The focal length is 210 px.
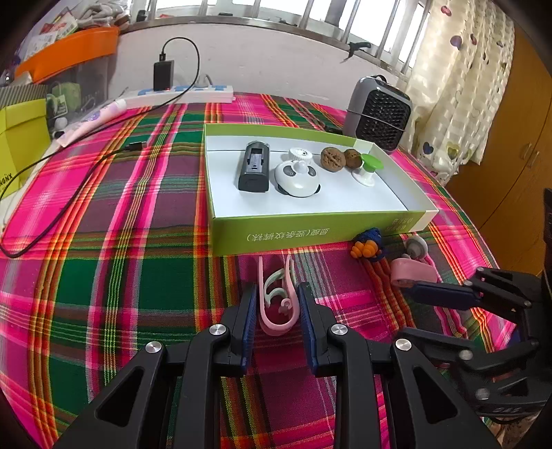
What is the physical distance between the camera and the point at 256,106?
1.246ft

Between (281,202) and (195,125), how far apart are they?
0.644 feet

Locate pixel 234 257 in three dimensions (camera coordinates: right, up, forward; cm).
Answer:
(-2.8, -1.6, 14.2)

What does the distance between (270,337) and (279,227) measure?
0.067m

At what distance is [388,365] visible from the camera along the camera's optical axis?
61 mm

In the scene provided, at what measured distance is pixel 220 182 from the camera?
0.617 ft

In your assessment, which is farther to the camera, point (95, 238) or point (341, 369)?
point (95, 238)

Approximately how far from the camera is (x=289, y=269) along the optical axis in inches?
5.58

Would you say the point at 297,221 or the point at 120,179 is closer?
the point at 297,221

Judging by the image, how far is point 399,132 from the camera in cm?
30.0

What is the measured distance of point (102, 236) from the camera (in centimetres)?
12.5

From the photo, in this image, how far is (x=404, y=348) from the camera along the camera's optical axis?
0.061 metres

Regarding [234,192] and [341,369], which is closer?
[341,369]

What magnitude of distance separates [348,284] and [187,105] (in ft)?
1.317

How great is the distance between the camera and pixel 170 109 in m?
0.305

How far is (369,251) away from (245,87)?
56.5cm

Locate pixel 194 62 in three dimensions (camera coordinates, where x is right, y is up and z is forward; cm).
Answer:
(-21.4, 45.6, 39.4)

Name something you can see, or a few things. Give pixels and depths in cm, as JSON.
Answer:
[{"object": "grey heater", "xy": [378, 114], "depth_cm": 28.0}, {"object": "power strip", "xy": [209, 96], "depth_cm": 34.0}, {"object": "green box", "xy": [311, 231], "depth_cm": 14.5}, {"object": "white panda-faced disc", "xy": [298, 174], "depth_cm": 19.1}, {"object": "green-topped peg", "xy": [369, 168], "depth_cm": 23.3}]
